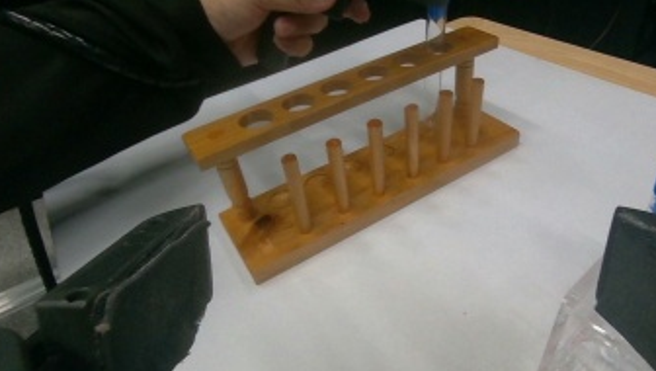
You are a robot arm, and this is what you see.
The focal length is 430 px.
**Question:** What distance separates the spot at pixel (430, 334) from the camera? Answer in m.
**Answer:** Roughly 0.230 m from the viewpoint.

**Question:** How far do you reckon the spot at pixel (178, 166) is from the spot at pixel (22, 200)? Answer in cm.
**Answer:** approx 11.8 cm

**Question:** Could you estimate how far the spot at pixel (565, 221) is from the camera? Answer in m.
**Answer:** It's about 0.276 m away.

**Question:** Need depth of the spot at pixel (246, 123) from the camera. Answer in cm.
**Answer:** It's roughly 27.8 cm from the lens.

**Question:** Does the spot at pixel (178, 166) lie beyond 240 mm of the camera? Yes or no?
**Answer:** yes

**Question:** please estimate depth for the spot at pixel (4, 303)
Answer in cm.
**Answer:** About 117.8 cm from the camera.

